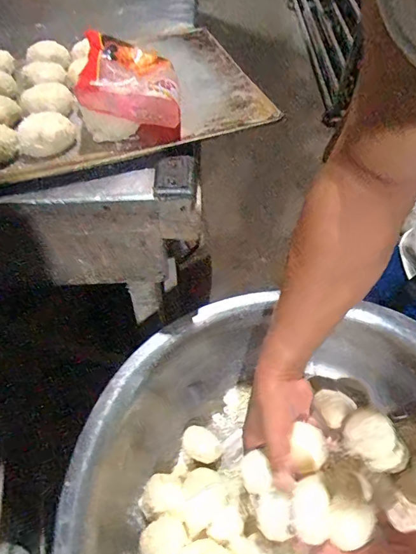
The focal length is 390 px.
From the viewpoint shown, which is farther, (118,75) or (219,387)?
(219,387)

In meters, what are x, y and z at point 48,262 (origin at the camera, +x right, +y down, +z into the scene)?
(-0.208, -0.019, 0.507)

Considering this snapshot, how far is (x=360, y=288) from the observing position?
41.6 centimetres

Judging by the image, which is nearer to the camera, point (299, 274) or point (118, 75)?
point (299, 274)

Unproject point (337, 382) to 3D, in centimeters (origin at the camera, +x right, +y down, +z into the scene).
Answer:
(19.2, 15.6, 58.2)

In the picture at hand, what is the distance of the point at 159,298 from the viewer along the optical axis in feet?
2.077

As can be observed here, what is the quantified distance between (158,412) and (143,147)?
0.339 m

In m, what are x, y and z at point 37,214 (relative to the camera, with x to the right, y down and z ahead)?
(-0.187, -0.069, 0.431)

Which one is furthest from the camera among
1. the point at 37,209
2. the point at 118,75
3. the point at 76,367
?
the point at 76,367

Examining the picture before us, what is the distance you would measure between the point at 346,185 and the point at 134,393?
33.7cm

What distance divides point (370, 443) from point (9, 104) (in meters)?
0.608

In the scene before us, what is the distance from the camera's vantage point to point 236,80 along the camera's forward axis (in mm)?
530

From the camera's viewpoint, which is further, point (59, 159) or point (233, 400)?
point (233, 400)

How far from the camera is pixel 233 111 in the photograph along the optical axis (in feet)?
1.582

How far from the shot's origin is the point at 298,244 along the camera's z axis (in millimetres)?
412

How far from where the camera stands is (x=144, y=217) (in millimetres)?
445

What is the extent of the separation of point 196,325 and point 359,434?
243 millimetres

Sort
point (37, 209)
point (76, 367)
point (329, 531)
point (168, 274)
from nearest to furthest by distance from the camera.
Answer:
point (329, 531), point (37, 209), point (168, 274), point (76, 367)

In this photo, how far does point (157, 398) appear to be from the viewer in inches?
20.29

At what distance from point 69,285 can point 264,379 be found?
0.300m

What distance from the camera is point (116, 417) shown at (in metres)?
0.464

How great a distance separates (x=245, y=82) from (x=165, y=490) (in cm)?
53.7

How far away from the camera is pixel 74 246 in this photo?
489 mm
